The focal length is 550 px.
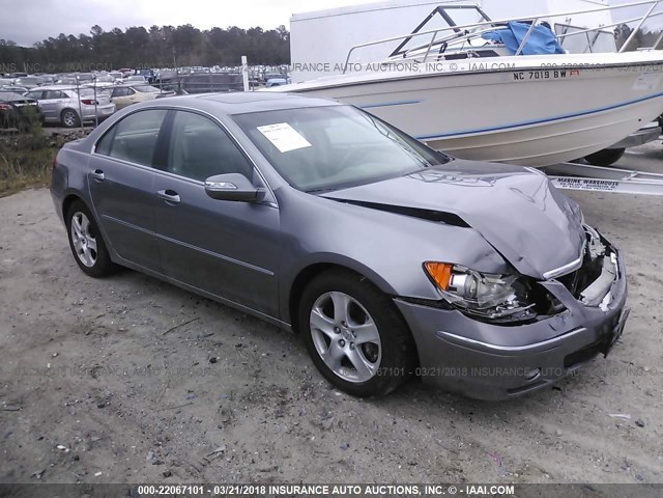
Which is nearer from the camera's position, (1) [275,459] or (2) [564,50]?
(1) [275,459]

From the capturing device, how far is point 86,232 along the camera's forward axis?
4.70 m

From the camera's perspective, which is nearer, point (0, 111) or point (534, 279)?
point (534, 279)

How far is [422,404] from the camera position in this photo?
2943mm

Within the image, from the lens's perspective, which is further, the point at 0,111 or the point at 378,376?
the point at 0,111

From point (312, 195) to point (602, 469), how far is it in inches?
76.1

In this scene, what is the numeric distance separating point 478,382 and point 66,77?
43.4 m

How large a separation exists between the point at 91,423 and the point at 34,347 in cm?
117

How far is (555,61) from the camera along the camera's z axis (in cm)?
577

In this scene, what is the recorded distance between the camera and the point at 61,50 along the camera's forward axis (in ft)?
126

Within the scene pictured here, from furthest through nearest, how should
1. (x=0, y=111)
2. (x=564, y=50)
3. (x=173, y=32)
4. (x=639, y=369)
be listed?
(x=173, y=32) → (x=0, y=111) → (x=564, y=50) → (x=639, y=369)

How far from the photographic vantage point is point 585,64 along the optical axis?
18.3 ft

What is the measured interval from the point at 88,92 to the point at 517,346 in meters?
22.4

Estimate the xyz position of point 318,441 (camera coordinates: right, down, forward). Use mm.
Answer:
(-63, 936, 2693)

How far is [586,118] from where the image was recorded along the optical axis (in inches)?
236

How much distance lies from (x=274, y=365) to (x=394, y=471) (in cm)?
113

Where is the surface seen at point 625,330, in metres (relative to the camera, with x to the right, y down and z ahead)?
(1.95, 0.54, 3.67)

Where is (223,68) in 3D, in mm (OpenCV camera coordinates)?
(-6990, -11606, 35688)

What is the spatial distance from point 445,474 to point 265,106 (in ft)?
8.34

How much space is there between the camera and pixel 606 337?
2797 mm

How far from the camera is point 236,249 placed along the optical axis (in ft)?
10.9

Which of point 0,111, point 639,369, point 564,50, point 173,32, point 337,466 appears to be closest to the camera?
point 337,466

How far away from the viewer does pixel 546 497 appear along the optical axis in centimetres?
231
